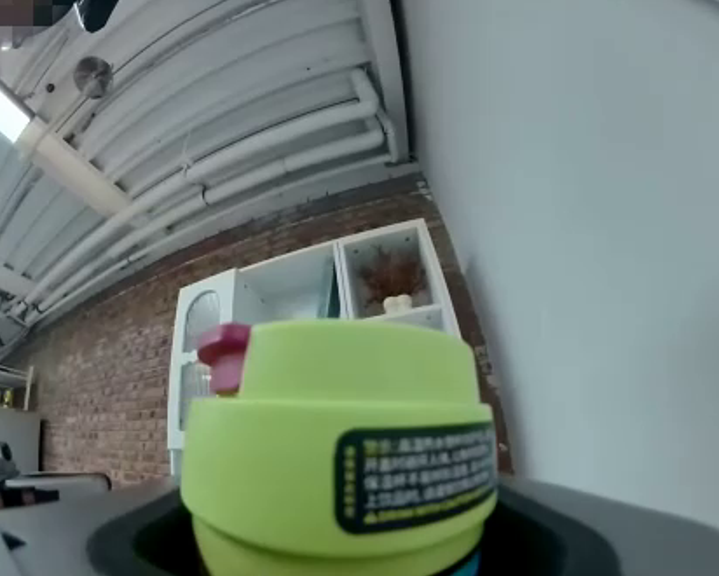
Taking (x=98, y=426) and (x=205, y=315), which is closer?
(x=205, y=315)

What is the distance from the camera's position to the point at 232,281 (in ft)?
3.06

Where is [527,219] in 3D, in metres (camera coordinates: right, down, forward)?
(0.405, -0.178, 0.598)

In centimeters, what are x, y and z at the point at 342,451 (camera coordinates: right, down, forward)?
(-0.3, 3.5, 5.0)

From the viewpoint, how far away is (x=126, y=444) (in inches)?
39.82

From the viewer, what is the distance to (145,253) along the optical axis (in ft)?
5.04

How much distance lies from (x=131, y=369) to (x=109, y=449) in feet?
1.79

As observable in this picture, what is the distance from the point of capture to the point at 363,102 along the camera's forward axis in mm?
1138

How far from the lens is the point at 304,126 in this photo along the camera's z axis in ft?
3.80

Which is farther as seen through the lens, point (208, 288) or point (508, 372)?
point (208, 288)

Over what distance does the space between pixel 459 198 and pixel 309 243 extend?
2.530ft

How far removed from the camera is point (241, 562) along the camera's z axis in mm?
41

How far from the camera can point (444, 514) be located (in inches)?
2.07

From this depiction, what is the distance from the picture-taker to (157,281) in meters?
1.56

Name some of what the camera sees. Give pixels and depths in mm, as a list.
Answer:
- cup [337,547]: 40 mm

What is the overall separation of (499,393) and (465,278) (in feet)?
1.70

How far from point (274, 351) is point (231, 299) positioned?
937 mm

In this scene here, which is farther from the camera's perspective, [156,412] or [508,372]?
[156,412]
